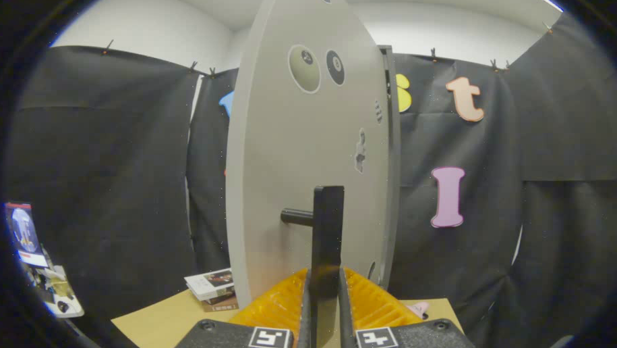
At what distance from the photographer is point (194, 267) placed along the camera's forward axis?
3.563ft

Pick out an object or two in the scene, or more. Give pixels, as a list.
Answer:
- pale shoe cabinet door (288,161)
- light wooden tabletop (167,330)

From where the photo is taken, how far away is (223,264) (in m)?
1.087

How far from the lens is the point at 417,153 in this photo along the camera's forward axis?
902 millimetres

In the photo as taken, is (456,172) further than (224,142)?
No

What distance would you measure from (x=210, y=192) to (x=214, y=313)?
2.383 feet

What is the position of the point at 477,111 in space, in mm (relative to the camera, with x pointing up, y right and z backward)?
(364, 811, -772)

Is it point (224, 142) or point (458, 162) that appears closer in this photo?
point (458, 162)

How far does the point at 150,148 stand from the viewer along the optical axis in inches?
36.83

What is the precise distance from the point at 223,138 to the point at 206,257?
806 mm

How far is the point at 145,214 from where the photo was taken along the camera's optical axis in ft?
2.901

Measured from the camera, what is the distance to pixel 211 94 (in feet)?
3.916

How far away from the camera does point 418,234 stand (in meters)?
0.882

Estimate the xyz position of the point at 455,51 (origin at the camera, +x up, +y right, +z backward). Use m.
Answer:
(0.853, 0.843, -0.845)

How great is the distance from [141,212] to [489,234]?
1.746 m

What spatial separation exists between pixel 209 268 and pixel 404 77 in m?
1.656

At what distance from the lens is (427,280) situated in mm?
843
